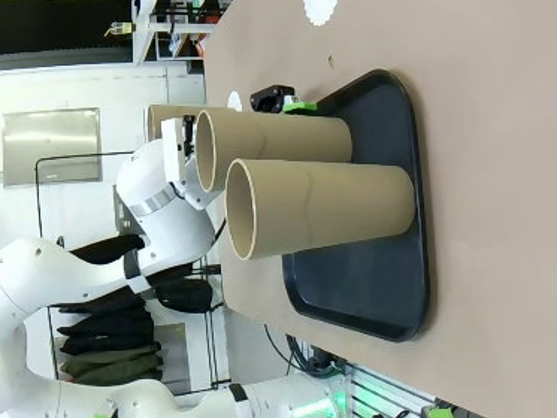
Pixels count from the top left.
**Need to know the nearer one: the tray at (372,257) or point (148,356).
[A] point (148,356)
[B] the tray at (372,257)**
[B] the tray at (372,257)

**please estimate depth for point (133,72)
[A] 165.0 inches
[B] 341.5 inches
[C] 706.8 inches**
[A] 165.0 inches

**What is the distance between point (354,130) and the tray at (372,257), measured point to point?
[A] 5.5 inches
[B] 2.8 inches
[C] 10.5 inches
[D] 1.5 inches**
[A] 5.5 inches

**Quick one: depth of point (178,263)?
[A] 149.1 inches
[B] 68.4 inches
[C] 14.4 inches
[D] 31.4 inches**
[D] 31.4 inches

